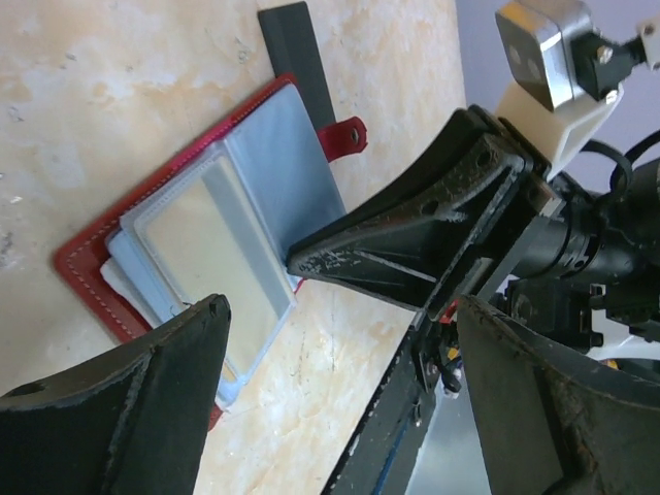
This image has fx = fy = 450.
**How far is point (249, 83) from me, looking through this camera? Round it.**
~22 centimeters

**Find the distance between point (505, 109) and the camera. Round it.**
~23 centimeters

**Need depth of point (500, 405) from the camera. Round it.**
~11 centimeters

